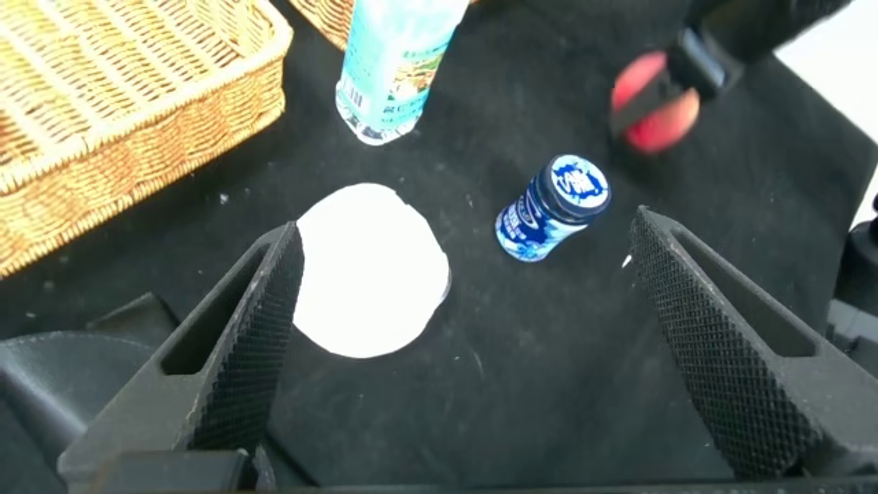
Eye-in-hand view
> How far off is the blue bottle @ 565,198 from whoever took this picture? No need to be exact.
It's roughly 0.27m from the lens.
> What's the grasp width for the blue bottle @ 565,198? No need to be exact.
roughly 0.04m
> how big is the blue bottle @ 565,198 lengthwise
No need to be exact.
It's about 0.09m long.
